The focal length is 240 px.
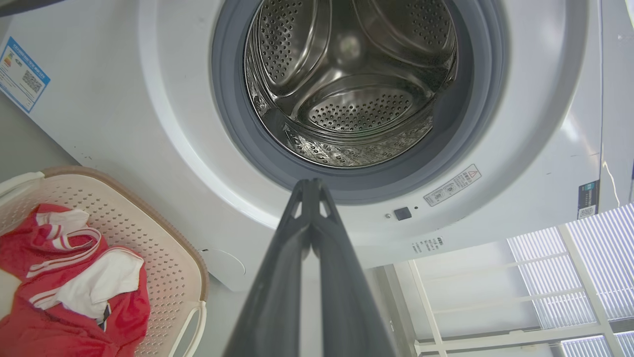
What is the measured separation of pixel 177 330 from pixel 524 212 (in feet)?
1.785

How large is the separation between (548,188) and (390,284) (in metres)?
1.615

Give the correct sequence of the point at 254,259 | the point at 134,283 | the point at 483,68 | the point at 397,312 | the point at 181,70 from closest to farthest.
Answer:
the point at 483,68 < the point at 181,70 < the point at 134,283 < the point at 254,259 < the point at 397,312

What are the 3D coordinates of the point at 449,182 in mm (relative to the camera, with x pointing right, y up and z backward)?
(192, -15, -346)

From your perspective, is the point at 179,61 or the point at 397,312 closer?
the point at 179,61

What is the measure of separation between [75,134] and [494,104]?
60.0 cm

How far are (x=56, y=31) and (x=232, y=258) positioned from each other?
446 mm

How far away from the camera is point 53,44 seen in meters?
0.295

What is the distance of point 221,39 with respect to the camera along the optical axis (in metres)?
0.284

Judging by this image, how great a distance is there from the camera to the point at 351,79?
0.661 meters

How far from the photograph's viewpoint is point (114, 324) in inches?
14.30

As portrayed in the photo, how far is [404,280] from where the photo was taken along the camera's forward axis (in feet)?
6.464

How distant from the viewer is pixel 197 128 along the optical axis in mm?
359

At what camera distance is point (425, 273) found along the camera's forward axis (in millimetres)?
1916

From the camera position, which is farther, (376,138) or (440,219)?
(376,138)

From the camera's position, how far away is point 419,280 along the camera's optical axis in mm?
1933

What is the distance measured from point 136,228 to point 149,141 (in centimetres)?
15.5

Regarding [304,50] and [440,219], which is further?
[304,50]

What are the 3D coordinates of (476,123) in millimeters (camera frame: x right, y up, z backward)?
(197, 59, -292)

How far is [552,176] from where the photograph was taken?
296mm

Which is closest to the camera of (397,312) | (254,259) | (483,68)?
(483,68)

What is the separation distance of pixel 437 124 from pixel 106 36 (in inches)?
17.30

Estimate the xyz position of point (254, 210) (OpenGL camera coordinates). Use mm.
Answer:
(-105, -68, -428)
